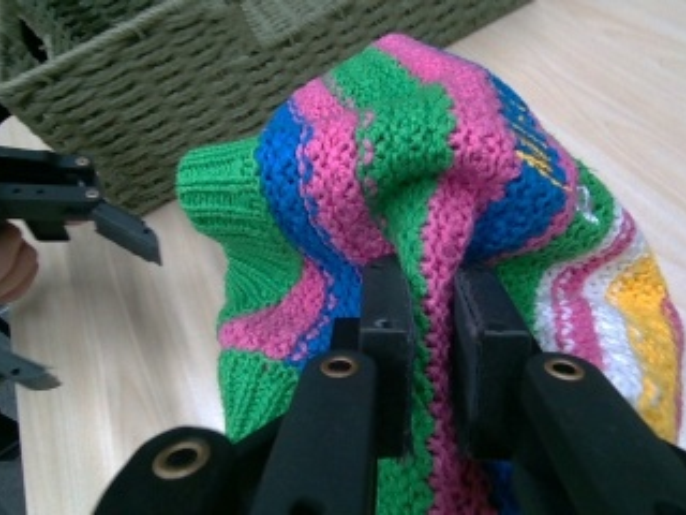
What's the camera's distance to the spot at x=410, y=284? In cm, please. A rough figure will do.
9 cm.
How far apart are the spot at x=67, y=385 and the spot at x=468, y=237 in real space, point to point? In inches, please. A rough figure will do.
12 in.
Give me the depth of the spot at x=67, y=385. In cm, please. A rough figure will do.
31 cm.
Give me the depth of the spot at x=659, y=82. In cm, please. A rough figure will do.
30 cm.
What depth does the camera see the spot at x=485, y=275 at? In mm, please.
92 mm.
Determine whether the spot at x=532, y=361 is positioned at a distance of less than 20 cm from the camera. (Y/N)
Y.
